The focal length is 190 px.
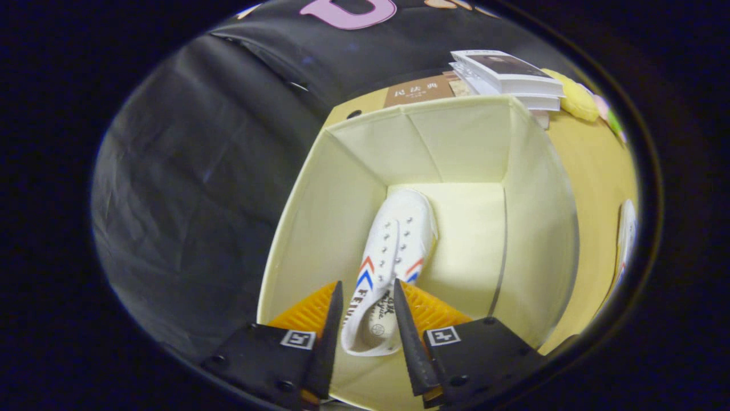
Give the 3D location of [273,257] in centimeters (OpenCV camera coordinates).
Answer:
(-8.9, 4.7, 15.3)

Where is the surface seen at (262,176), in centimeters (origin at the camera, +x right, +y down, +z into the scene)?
(-39.7, -15.4, 60.7)

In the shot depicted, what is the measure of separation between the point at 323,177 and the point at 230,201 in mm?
524

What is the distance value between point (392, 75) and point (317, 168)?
27.42 inches

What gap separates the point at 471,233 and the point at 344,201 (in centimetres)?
17.4

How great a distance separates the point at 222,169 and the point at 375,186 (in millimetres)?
562

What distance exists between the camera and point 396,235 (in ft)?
0.69

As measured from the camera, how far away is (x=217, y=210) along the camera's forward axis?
47.3 centimetres

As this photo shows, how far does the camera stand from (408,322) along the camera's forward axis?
85mm

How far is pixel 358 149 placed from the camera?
0.733 feet

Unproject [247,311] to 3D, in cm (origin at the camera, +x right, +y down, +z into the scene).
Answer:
(-45.3, 42.2, 48.8)

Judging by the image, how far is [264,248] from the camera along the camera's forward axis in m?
0.61

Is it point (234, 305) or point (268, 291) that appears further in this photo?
point (234, 305)

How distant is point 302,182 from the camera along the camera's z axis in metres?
0.18

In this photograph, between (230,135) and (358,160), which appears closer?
(358,160)

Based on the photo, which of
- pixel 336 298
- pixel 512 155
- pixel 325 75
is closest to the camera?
pixel 336 298

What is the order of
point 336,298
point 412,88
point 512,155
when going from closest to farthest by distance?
point 336,298 < point 512,155 < point 412,88

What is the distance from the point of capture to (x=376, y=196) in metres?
0.29

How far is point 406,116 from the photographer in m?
0.15

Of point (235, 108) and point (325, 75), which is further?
point (325, 75)

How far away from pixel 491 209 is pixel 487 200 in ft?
0.05

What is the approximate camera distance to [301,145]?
0.72 m

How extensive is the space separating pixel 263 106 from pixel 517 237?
0.88m
